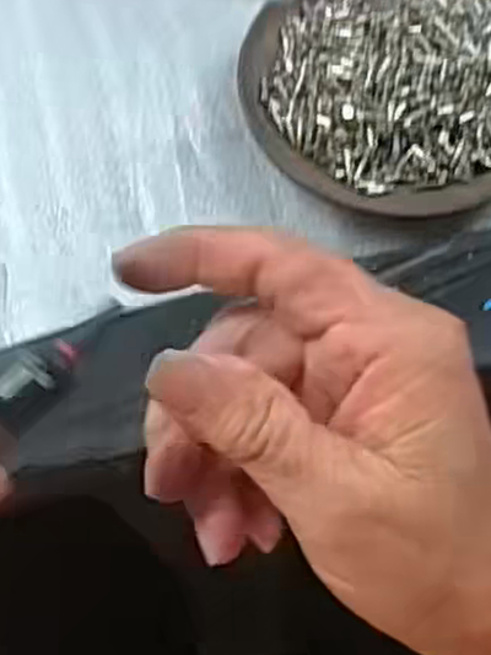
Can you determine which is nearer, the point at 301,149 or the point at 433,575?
the point at 433,575

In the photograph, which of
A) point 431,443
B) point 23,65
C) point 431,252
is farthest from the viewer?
point 23,65

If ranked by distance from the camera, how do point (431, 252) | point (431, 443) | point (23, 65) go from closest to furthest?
point (431, 443) < point (431, 252) < point (23, 65)

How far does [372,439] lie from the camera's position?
0.678 feet

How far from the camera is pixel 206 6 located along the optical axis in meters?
0.357

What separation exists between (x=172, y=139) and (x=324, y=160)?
2.34 inches

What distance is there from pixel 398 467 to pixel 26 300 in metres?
0.157

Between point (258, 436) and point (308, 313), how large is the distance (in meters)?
0.033

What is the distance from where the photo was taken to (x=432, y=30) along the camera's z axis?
329 mm

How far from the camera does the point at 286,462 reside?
0.202m

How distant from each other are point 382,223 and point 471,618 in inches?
6.15

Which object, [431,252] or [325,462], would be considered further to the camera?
[431,252]

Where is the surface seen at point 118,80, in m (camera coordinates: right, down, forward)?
(-0.050, -0.096, 0.348)

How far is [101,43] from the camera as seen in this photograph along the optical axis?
354 millimetres

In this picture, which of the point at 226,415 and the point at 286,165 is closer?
the point at 226,415

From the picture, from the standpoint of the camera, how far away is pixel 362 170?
1.061 feet

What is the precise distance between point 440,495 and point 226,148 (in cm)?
18.2

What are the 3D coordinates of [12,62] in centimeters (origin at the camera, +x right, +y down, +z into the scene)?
(-9.2, -10.5, 35.3)

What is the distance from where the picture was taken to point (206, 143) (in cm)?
34.1

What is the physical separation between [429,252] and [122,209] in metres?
0.111

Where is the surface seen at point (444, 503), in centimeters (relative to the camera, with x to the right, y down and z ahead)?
(4.4, 3.9, 20.0)

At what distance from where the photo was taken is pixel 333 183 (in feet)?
1.062

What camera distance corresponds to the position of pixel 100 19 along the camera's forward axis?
357mm
